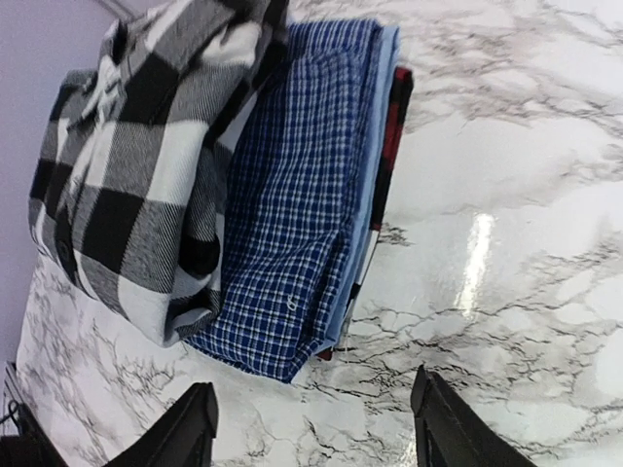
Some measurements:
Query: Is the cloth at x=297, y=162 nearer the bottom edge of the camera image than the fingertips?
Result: No.
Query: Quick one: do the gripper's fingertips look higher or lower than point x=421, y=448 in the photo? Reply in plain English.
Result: The gripper's fingertips are higher in the photo.
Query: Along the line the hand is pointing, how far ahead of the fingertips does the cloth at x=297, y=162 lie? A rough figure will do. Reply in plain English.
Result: Roughly 0.11 m ahead of the tips.
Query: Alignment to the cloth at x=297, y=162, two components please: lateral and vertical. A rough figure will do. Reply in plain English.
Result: Shift it 0.00 m to the left and 0.04 m up.
